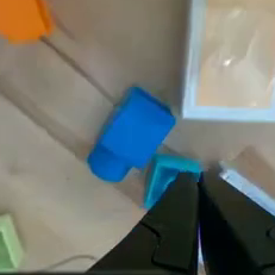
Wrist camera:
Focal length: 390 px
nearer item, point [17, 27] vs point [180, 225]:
point [180, 225]
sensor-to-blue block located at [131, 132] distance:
9 in
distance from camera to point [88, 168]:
11 in
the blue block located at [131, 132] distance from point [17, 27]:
3 in
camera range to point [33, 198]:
11 in
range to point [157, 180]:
10 in
